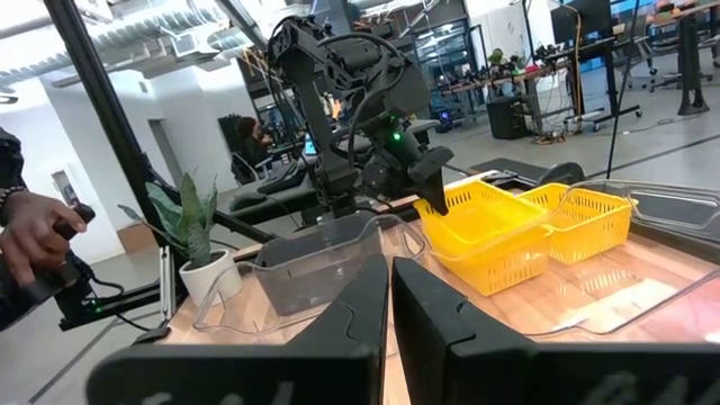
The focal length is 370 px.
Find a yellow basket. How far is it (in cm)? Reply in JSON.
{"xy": [476, 253], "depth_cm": 43.0}
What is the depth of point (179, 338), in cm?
57.0
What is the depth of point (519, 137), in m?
4.122
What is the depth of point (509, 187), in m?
0.772
